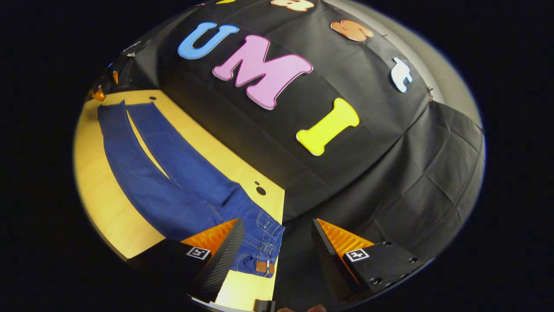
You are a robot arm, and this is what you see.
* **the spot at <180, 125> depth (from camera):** 0.50 meters.
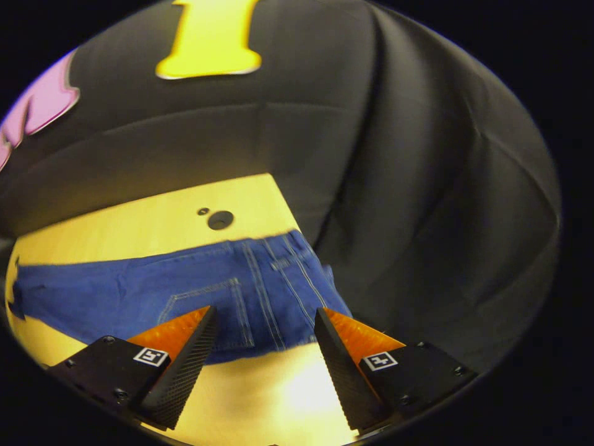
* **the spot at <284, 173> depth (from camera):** 0.48 meters.
